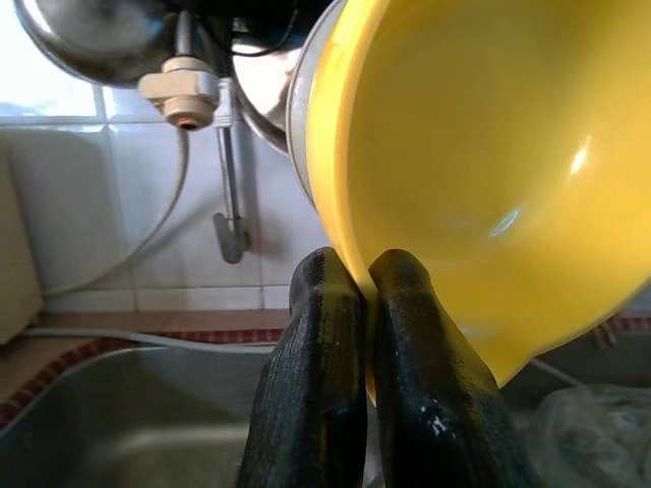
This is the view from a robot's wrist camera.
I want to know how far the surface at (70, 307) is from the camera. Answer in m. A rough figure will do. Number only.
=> 0.59
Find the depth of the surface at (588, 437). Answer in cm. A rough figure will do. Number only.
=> 48
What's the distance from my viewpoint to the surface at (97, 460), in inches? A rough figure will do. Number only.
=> 20
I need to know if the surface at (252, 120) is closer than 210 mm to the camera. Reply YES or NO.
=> NO
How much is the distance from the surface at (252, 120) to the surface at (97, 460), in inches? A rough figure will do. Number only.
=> 18
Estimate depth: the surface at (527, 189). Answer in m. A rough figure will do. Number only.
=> 0.15
